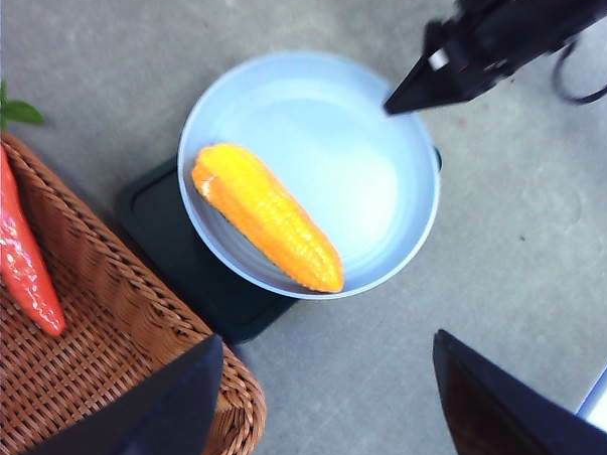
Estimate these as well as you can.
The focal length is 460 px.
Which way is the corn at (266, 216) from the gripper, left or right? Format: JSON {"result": "left"}
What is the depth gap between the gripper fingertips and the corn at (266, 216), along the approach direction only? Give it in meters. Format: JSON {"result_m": 0.206}
